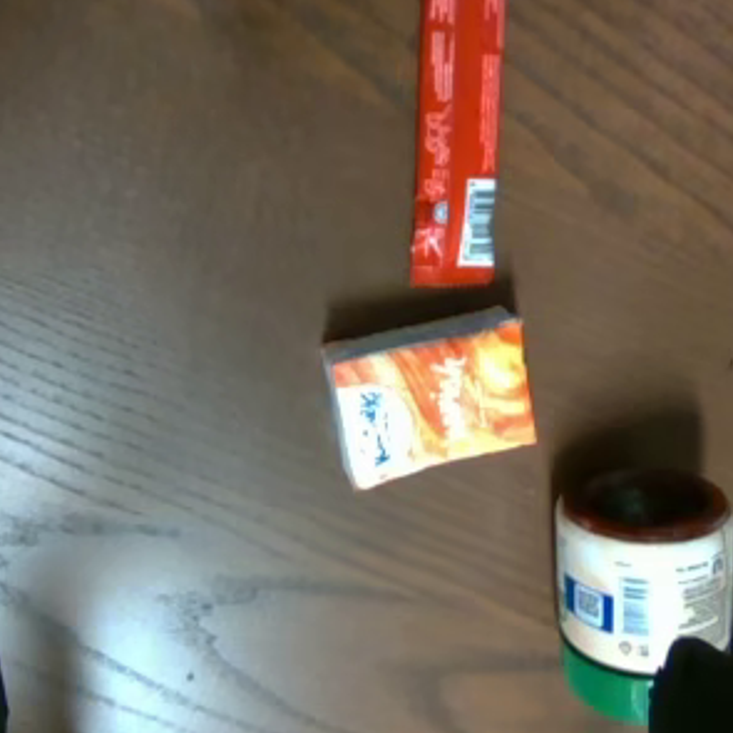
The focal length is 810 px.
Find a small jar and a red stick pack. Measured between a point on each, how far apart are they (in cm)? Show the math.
Small jar: at (644, 530), depth ≈ 29.8 cm
Red stick pack: at (446, 247), depth ≈ 30.3 cm
Gap in the image plane ≈ 12.8 cm
Depth gap = 30.3 - 29.8 = 0.5 cm
Straight-line distance = √(gap in the image plane² + depth gap²) = √(12.8² + 0.5²) = 12.8 cm
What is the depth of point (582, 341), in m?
0.33
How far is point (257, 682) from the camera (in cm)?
35.3
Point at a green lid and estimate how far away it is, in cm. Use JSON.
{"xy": [610, 692], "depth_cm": 32.1}
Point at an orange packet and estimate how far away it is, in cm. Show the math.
Pixel: (428, 383)
Edge pixels: (337, 418), (526, 377)
Size in the image = √((526 - 337)² + (418 - 377)²) = 193 px
Real size ≈ 7.2 cm
Distance = focal length · real size / size in the image = 810 · 7.2 / 193 = 30.2 cm
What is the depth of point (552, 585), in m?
0.36
